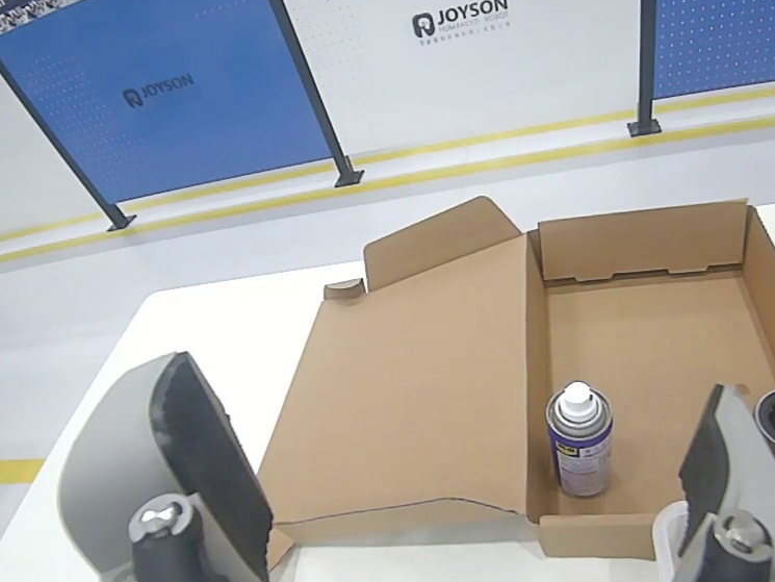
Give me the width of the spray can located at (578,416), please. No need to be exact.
4 centimeters
